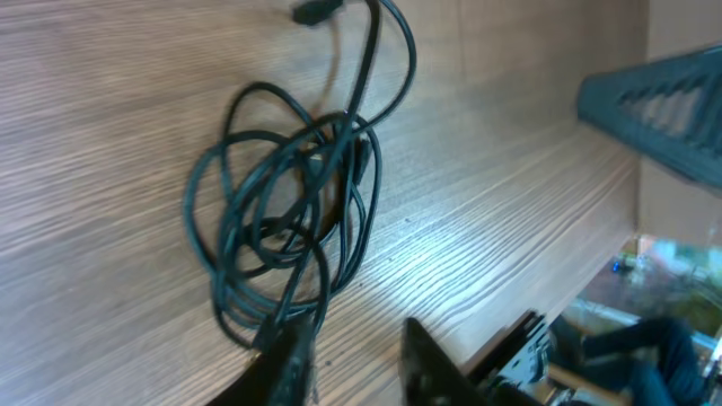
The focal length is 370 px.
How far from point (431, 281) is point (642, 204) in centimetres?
58.6

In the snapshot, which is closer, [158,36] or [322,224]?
[158,36]

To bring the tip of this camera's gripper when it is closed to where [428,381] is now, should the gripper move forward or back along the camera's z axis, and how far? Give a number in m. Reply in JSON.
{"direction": "back", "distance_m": 0.033}

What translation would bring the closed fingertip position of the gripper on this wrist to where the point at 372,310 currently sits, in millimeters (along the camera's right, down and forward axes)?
(12, 68, 253)

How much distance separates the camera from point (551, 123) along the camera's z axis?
480 mm

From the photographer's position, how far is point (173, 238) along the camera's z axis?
236mm

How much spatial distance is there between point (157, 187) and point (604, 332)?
75.97 inches

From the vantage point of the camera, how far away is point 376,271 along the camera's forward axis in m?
0.34

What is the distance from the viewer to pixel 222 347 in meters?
0.27

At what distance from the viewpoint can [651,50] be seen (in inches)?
24.56

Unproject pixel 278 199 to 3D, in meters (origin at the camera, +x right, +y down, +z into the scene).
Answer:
(-0.063, -0.004, 0.274)

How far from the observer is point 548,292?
55.7 centimetres

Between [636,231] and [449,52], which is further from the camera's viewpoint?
[636,231]

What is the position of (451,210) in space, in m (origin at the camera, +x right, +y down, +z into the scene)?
(0.096, 0.007, 0.391)

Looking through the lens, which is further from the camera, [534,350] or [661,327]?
[661,327]

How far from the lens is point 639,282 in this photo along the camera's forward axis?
2.15 m

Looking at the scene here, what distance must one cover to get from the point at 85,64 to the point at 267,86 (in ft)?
0.34

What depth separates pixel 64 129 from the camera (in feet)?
0.64

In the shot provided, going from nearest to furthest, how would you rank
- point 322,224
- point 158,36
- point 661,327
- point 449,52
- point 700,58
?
point 700,58
point 158,36
point 322,224
point 449,52
point 661,327

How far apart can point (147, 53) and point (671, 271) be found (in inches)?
102.88

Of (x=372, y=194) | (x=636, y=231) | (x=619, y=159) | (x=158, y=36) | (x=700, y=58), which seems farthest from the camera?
(x=636, y=231)

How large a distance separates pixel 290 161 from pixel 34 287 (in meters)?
0.16

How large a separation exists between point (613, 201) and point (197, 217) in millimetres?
686

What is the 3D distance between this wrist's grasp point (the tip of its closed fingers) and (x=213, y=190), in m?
0.18

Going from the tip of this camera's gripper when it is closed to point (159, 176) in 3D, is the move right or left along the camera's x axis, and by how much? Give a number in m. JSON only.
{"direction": "left", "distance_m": 0.124}

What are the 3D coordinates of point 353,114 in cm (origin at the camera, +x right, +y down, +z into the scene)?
(-0.6, -6.9, 28.1)

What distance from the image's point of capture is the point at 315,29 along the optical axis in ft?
0.89
